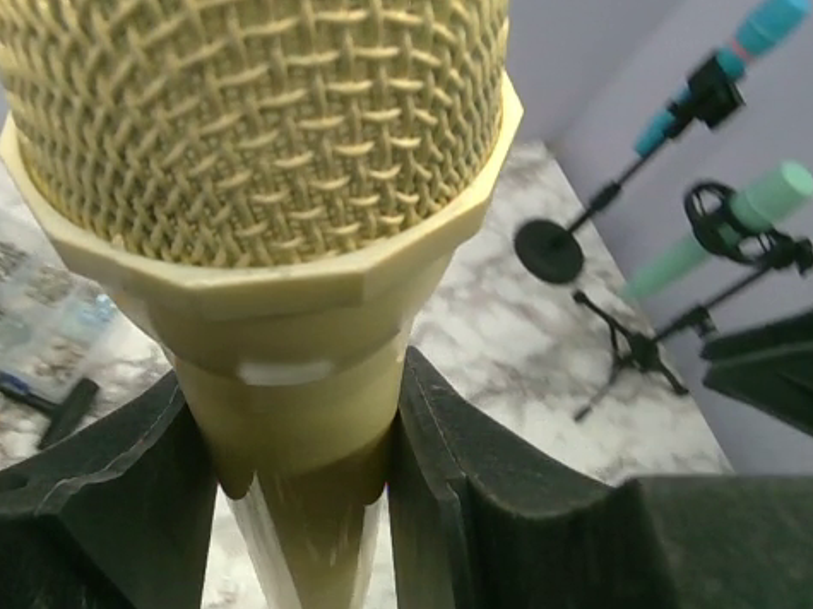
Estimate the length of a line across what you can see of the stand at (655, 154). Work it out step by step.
Real size ≈ 33.0 cm
Edges: (529, 269), (735, 83)
Apparent size = √((735 - 529)² + (269 - 83)²) = 278 px
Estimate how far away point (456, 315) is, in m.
0.83
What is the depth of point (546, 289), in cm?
91.2
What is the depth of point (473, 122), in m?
0.07
